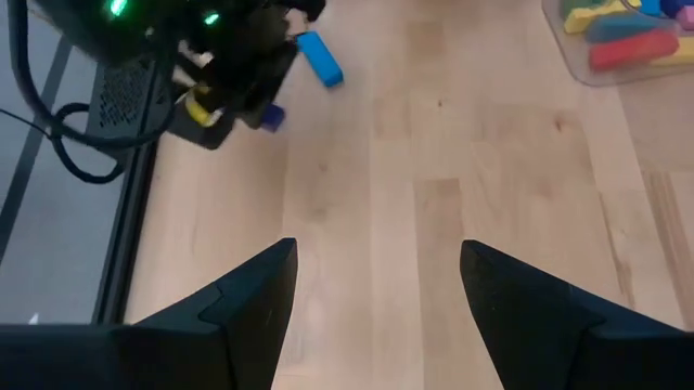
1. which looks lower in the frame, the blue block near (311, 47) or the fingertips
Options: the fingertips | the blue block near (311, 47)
the fingertips
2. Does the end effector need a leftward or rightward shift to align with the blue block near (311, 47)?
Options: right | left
left
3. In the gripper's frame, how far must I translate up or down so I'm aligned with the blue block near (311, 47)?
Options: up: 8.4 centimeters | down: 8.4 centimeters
up: 8.4 centimeters
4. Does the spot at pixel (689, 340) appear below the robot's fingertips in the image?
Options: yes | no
yes
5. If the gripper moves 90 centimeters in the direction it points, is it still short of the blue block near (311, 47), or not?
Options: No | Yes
No
